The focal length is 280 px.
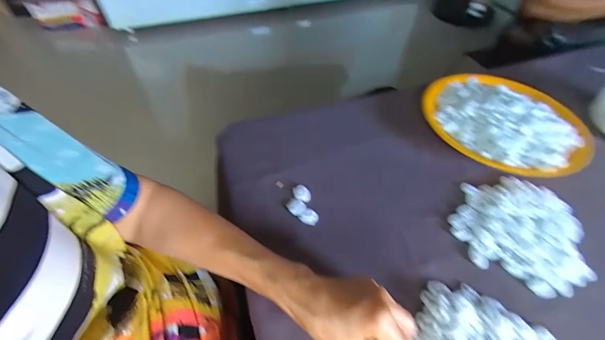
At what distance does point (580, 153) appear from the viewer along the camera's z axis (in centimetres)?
40.3

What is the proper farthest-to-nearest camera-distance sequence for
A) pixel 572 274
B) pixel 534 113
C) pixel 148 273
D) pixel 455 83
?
1. pixel 455 83
2. pixel 534 113
3. pixel 572 274
4. pixel 148 273

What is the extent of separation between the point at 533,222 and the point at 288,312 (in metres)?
0.343

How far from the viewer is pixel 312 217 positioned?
14.78 inches

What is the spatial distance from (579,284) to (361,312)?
0.283 m

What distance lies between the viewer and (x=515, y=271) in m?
0.331

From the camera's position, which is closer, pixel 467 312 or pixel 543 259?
pixel 467 312

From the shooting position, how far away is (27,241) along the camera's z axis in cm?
18.3

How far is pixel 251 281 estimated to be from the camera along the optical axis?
27.2cm

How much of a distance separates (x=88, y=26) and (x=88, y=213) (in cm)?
258.6

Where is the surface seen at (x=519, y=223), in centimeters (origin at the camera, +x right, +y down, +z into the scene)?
(28.7, 7.0, 36.4)

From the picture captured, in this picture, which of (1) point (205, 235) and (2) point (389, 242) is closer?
(1) point (205, 235)

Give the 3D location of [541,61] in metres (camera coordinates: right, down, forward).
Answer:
(0.566, -0.257, 0.646)

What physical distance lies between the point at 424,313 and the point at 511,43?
1.008 metres

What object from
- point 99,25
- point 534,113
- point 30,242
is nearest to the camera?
point 30,242

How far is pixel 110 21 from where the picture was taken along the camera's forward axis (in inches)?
78.87

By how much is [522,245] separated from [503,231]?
0.99 inches

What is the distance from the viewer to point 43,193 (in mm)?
204

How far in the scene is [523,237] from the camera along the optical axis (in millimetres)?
351

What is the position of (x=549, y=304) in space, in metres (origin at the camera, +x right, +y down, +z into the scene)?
(0.277, 0.151, 0.309)

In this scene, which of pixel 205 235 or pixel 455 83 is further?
pixel 455 83

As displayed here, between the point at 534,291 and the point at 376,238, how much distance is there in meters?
0.184

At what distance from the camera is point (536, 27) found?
2.489 feet
